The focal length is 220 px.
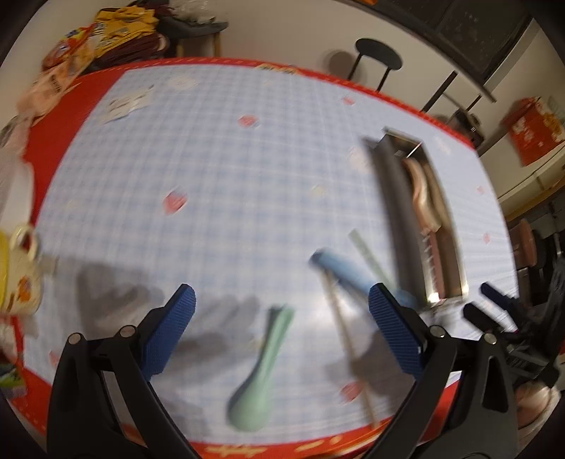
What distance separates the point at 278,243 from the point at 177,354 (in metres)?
0.16

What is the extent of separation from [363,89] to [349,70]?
0.81m

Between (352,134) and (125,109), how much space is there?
393 millimetres

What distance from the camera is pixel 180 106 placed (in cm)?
28.0

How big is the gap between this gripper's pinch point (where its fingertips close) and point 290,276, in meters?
0.09

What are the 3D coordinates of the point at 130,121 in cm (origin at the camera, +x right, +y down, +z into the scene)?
(-23.9, -16.4, 25.0)

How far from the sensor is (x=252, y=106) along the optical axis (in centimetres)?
30.7

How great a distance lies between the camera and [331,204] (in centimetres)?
26.6

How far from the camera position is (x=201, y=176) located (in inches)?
9.52

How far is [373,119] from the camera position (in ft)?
1.22

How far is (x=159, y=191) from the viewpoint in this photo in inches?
8.76

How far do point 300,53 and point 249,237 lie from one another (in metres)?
1.15

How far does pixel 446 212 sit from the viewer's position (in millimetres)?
268

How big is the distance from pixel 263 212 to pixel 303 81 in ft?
1.04

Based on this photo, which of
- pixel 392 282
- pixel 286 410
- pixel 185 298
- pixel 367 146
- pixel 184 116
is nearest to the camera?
pixel 185 298

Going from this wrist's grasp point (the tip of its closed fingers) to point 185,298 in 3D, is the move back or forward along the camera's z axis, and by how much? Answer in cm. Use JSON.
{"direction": "back", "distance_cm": 3.1}

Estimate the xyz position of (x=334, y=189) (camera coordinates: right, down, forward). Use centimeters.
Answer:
(6.7, -4.9, 27.6)

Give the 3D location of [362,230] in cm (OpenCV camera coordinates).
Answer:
(10.0, 0.4, 26.2)

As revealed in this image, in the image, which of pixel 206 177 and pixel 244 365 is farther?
pixel 206 177

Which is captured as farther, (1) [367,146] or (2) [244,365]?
(1) [367,146]

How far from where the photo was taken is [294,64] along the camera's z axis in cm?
95.8

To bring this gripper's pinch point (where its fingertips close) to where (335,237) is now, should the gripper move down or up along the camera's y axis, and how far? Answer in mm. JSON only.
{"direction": "up", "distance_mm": 22}

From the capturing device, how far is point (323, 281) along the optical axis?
0.742 feet

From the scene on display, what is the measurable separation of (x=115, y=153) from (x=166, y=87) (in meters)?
0.17

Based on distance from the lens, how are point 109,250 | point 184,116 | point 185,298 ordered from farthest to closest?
point 184,116
point 109,250
point 185,298

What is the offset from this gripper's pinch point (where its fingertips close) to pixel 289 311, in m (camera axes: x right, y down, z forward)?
(0.007, 0.048, 0.073)

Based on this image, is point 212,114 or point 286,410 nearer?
point 286,410
